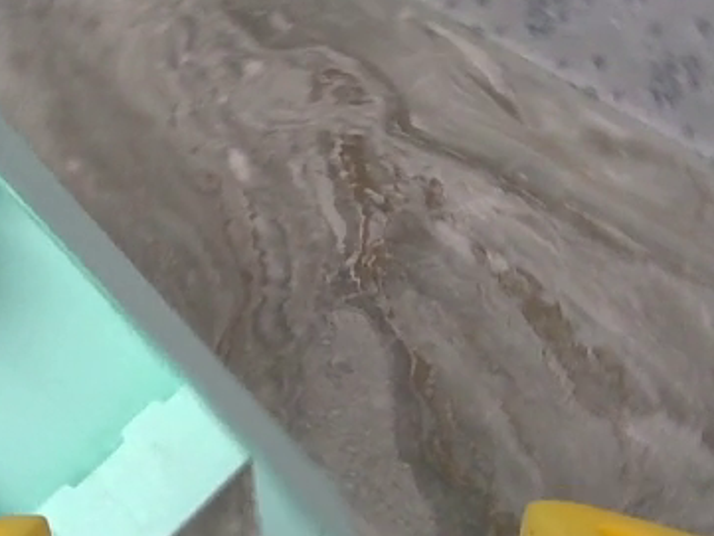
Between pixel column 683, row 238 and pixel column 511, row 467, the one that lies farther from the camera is pixel column 683, row 238.
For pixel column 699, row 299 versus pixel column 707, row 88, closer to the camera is pixel column 699, row 299.
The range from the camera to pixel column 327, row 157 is 557mm.
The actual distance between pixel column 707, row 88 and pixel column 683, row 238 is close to 132mm.
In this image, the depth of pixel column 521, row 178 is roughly 572mm.
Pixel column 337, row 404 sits 434mm from the camera.
